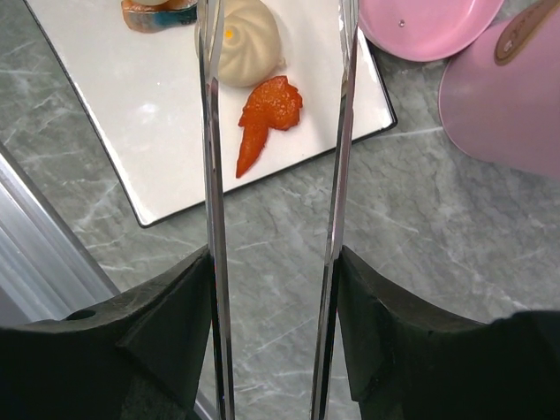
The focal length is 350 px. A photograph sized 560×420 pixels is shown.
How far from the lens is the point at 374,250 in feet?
0.996

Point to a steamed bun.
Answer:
(250, 38)

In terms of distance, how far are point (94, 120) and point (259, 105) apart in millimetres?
129

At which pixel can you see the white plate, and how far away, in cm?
[132, 122], 27.1 cm

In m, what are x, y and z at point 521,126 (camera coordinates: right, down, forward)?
(0.120, -0.042, 0.168)

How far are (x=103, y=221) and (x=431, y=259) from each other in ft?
0.961

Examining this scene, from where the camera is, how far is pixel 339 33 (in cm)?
24.2

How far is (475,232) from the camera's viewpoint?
0.961ft

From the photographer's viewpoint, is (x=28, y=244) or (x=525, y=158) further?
(x=28, y=244)

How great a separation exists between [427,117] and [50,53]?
301mm

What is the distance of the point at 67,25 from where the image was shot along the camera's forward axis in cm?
25.2

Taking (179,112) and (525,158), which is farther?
(179,112)

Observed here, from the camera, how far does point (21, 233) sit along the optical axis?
12.54 inches

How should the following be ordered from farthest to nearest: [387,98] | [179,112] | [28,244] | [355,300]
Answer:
[28,244] → [179,112] → [387,98] → [355,300]

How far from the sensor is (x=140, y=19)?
250mm

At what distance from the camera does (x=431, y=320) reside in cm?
7.0

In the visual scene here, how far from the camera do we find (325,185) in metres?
0.289

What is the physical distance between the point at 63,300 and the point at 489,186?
400 mm

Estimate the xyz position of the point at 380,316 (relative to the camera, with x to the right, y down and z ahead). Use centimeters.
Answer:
(2.2, 2.4, 7.7)
